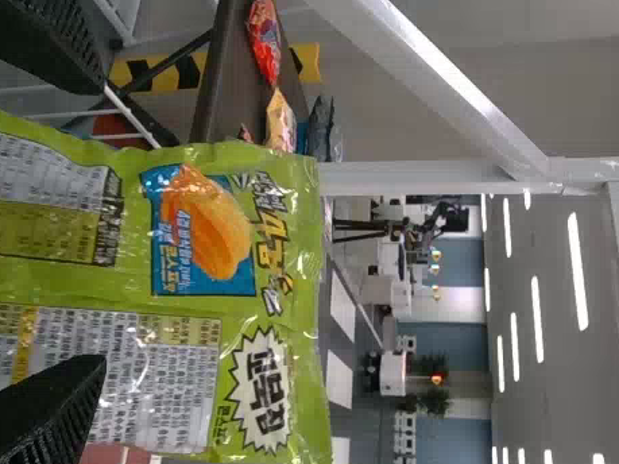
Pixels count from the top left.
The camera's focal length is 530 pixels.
In this picture, how far from the camera is point (348, 398)?
23.4 ft
Which is the closer of the two, point (407, 135) or point (499, 7)?
Point (499, 7)
Estimate how far from the lens point (536, 11) is.
5.4 ft
If I'm looking through this camera, how far away is point (567, 64)?
5.6 ft
Say how far point (163, 422) is from point (577, 178).
0.8 ft
Would you say point (577, 178) lies more than 0.5 ft from where the camera is?
Yes
Is the gap between the camera and point (163, 422) smaller than 0.9 ft?
Yes
distance point (536, 11) and point (567, 64)
0.7 ft
